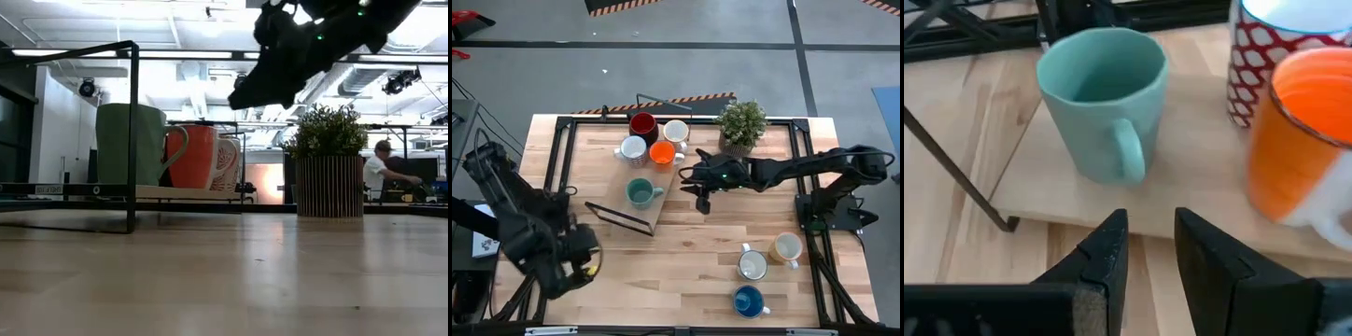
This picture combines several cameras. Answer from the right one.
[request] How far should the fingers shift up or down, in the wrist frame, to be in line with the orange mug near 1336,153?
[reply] The orange mug near 1336,153 is 11 mm up.
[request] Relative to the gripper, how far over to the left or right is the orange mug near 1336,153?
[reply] Maybe 94 mm right.
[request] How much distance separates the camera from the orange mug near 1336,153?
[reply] Its depth is about 148 mm.
